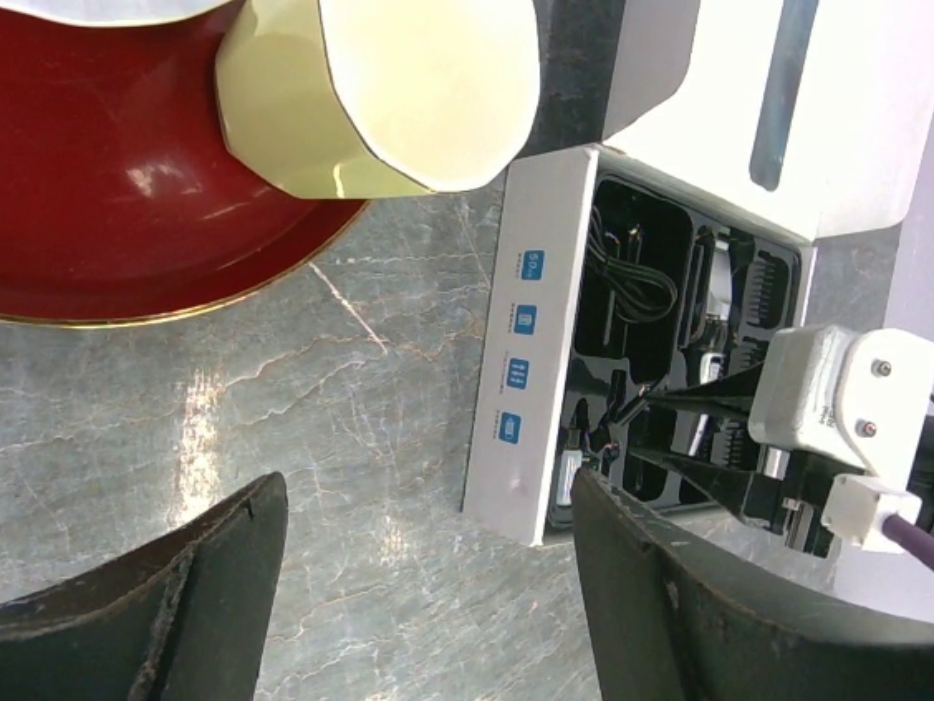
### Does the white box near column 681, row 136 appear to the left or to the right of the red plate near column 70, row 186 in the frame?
right

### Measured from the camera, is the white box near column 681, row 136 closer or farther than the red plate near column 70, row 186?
farther

